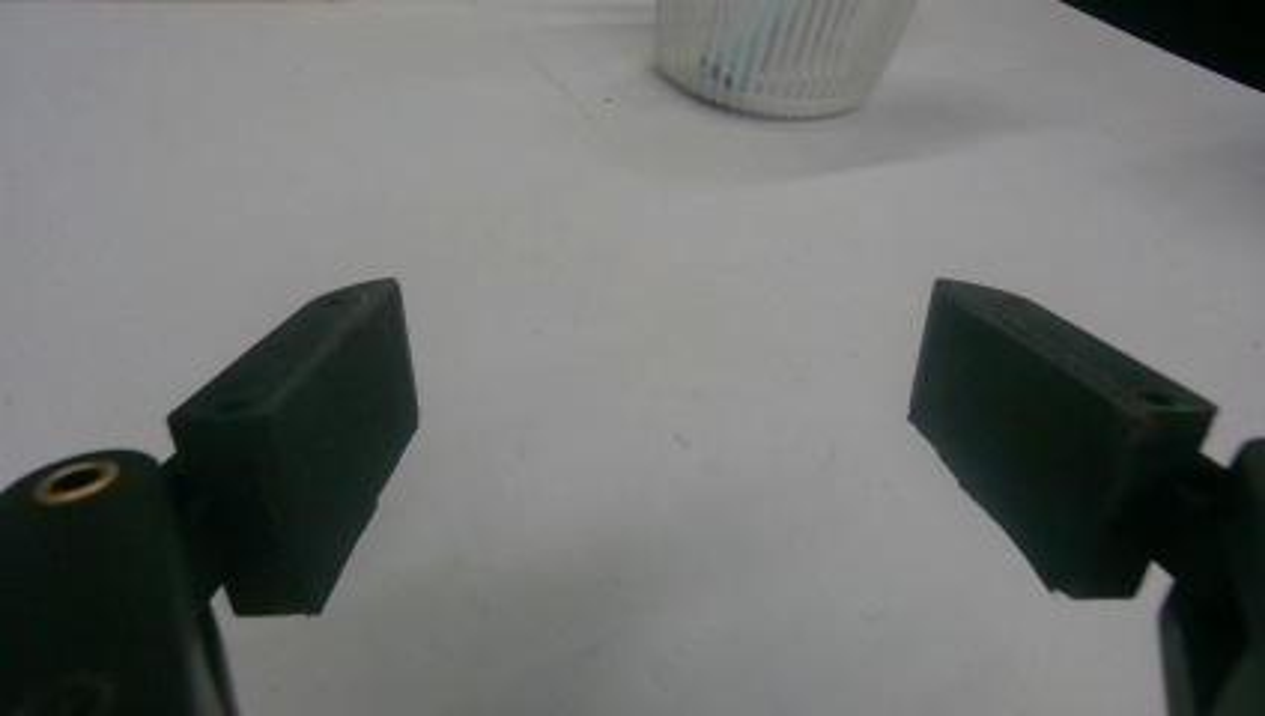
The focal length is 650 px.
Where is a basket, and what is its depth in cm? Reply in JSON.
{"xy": [783, 58], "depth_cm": 29.6}
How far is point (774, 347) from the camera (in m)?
0.206
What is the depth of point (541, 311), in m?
0.200
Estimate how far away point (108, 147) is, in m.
0.221
